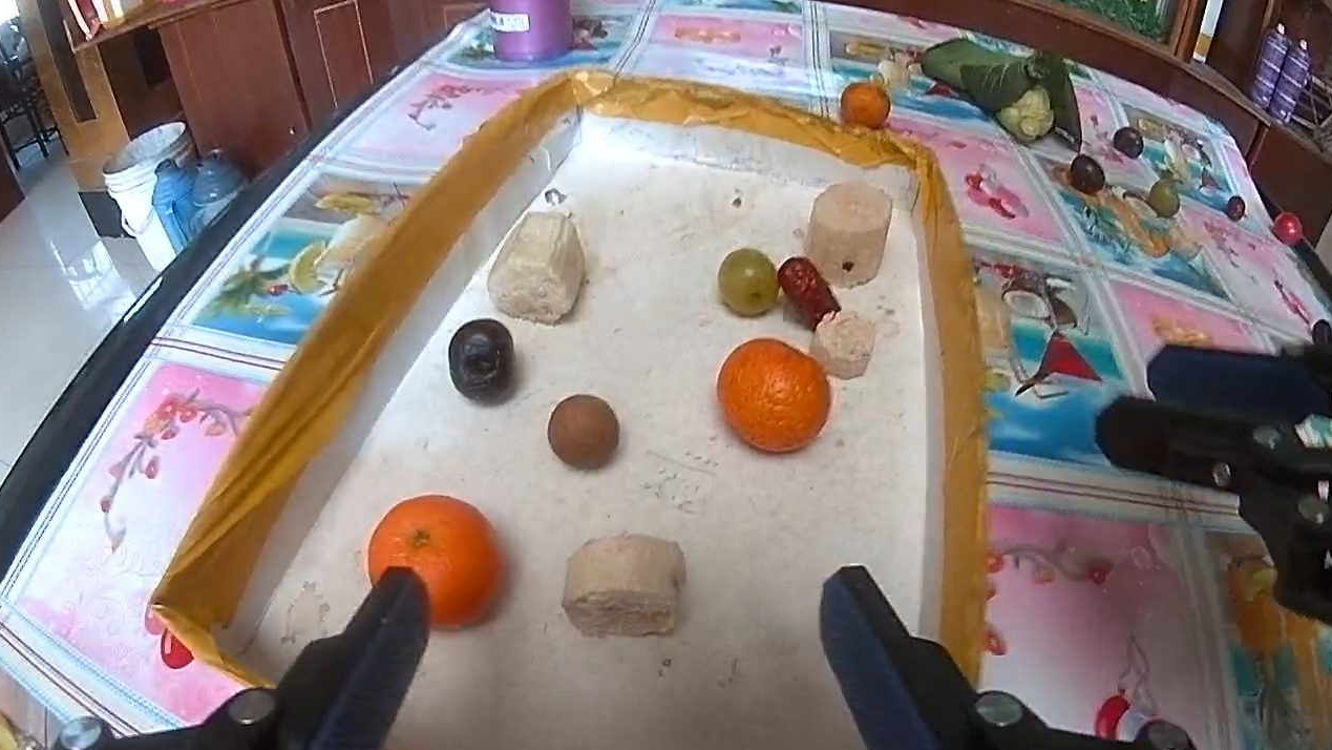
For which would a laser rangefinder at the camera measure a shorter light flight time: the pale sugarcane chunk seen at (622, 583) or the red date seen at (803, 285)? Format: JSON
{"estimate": "the pale sugarcane chunk"}

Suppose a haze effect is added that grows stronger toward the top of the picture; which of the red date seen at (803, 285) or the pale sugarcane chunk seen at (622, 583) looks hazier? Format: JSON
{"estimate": "the red date"}

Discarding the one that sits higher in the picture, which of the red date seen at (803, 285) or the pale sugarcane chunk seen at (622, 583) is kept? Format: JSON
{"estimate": "the pale sugarcane chunk"}

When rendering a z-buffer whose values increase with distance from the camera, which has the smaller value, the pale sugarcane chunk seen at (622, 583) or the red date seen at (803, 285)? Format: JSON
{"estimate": "the pale sugarcane chunk"}

